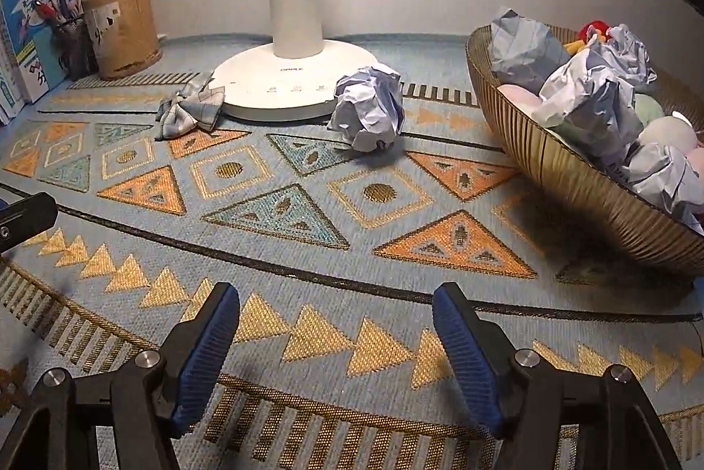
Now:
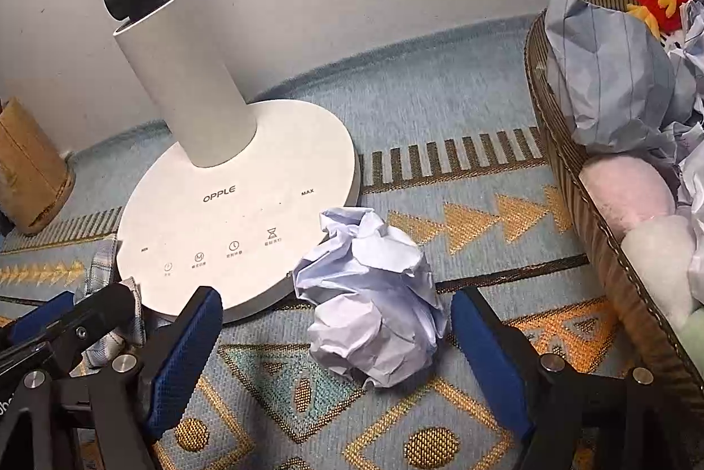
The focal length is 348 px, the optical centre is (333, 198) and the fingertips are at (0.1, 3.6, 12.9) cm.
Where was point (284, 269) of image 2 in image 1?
[324, 99]
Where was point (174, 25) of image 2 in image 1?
out of view
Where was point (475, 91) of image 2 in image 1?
[461, 72]
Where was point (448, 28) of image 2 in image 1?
[457, 33]
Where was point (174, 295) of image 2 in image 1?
[250, 101]
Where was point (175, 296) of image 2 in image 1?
[251, 102]
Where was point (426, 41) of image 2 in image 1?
[441, 37]
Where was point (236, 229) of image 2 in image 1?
[299, 83]
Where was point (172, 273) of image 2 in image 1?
[251, 93]
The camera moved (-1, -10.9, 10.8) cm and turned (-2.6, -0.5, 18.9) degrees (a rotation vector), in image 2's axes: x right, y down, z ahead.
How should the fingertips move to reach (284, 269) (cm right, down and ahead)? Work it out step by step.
Match in image 1: (324, 99)
Lens distortion: small
Corrected for the turn = (324, 99) rotated by (2.6, 0.5, -18.9) degrees = (292, 90)
Disparity in y = 90 - 269 = -179 px
Pixels from centre = 90 - 198 = -108 px
Depth = (focal length * move down - pixels from centre * move ahead) / disparity = (348 * (-10.9) - (-108) * 10.8) / (-179) = (-3793.2 - (-1166.4)) / (-179) = -2626.8 / (-179) = 14.7 cm
Right of the camera = (x - centre x) * depth / focal length = (284 - 333) * 14.7 / 348 = -2.1 cm
Down from the camera = (y - centre y) * depth / focal length = (269 - 198) * 14.7 / 348 = 3.0 cm
Offset = (right, down, depth) - fingertips = (-2.1, 3.0, 14.7) - (0.1, 3.6, 12.9) = (-2.2, -0.6, 1.8) cm
Would the fingertips close on that exact spot? no
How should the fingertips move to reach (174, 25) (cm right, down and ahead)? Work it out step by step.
Match in image 1: out of view, so can't triangulate
Depth ~ 14.5 cm
Right of the camera ~ -7.9 cm
Down from the camera ~ -8.6 cm
Offset = (right, down, depth) - fingertips = (-7.9, -8.6, 14.5) - (0.1, 3.6, 12.9) = (-8.0, -12.2, 1.6) cm
Would the fingertips close on that exact spot? no
